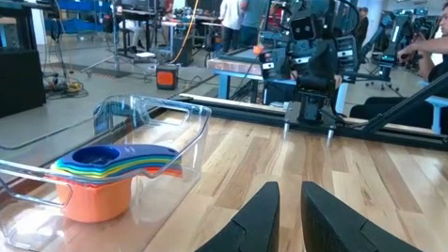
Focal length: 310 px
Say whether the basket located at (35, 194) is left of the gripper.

yes

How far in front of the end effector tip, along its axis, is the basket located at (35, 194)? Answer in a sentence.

The along-axis distance from the fingertips to the basket located at (35, 194) works out to 0.253 meters.

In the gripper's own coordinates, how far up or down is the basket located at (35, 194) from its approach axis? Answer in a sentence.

The TCP, moving up or down in the gripper's own frame to center on the basket located at (35, 194), needs to go 0.142 meters down.

